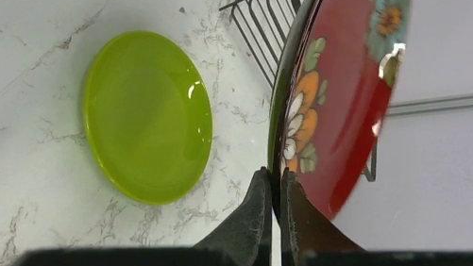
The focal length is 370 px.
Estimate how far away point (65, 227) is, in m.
0.252
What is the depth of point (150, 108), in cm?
32.7
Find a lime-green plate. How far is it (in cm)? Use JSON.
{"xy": [147, 112], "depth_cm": 32.4}
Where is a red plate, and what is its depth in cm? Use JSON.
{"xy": [351, 43], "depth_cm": 18.5}
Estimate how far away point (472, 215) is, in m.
0.664
